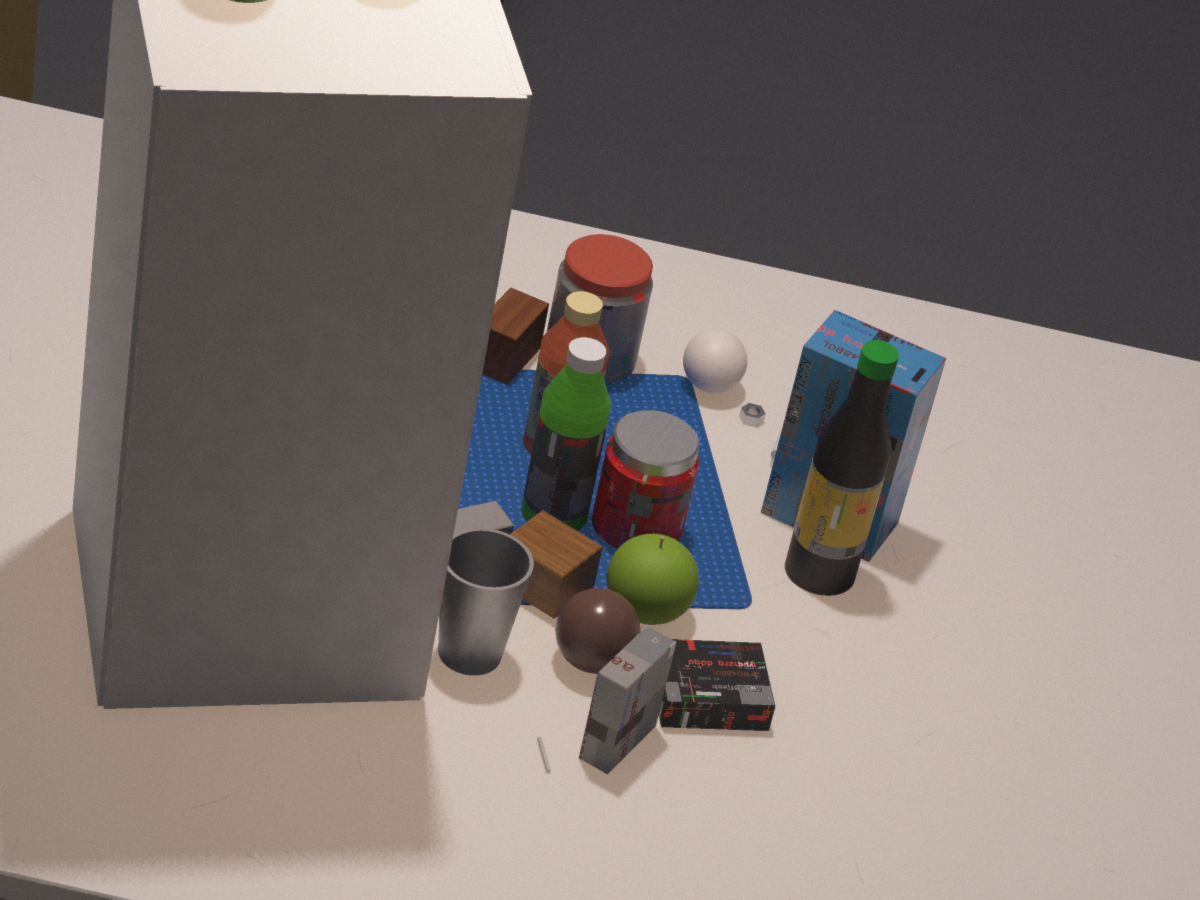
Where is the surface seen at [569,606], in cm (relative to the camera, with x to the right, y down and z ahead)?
(-2.4, 12.1, 246.2)

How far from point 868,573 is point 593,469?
252 mm

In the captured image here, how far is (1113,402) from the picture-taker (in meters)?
2.886

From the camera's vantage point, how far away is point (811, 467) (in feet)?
8.393

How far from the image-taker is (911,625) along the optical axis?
2.596 metres

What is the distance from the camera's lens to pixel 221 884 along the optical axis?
225.2 centimetres

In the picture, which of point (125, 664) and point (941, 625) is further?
point (941, 625)

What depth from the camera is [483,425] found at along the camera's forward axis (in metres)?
2.704

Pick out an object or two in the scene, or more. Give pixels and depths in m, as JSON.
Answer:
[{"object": "block", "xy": [557, 562], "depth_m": 2.508}, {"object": "jar", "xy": [646, 478], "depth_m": 2.550}]

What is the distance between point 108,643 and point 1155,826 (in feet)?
2.675

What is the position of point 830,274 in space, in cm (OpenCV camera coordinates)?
(32.0, -24.4, 441.0)

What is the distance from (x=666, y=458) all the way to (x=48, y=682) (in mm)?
523

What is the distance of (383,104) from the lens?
206.9 cm

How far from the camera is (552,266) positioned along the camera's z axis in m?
2.906

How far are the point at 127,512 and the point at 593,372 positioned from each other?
44.2 cm

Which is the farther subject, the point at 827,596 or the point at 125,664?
the point at 827,596

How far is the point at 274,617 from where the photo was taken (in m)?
2.341
